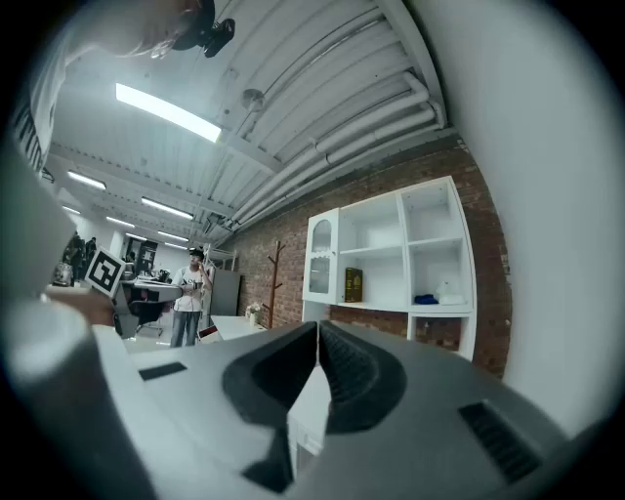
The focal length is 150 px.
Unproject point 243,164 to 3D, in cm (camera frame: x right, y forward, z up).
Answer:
(-106.2, 184.2, 122.9)

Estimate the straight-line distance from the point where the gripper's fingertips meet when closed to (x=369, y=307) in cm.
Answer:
71.9

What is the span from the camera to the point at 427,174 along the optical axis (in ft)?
2.998

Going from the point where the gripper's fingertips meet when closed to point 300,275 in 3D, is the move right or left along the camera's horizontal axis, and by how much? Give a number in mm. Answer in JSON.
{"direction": "left", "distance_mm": 175}

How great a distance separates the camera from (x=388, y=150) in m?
1.185

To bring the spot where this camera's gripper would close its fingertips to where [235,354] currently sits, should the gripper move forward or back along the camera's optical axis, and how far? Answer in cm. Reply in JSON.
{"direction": "back", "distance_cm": 5.3}

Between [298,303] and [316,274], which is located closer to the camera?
[316,274]

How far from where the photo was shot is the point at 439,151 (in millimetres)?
854

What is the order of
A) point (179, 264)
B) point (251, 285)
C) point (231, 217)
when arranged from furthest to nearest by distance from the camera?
point (179, 264), point (231, 217), point (251, 285)

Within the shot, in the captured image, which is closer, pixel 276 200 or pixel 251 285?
pixel 276 200

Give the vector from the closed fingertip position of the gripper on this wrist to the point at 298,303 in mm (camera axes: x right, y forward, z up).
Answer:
(-191, 1410, -525)

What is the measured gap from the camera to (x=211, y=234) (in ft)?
13.278

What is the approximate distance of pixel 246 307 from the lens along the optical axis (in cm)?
233.5

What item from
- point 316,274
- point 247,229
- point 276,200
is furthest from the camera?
point 247,229

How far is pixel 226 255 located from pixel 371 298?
3441 mm

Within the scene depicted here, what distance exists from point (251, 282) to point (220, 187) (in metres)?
1.865

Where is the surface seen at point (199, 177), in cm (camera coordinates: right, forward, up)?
(-206.6, 204.8, 127.0)

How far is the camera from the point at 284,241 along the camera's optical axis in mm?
1978

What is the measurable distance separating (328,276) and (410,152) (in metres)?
1.276

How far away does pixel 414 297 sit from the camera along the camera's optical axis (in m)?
0.676

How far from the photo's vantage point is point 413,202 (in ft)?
2.590

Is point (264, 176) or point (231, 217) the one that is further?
point (231, 217)

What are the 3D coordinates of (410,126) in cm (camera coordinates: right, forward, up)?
(70.4, 80.4, 92.3)

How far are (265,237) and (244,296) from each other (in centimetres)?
114.1

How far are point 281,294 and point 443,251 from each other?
166.1cm

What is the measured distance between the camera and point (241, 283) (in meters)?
2.665

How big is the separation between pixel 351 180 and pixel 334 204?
310 mm
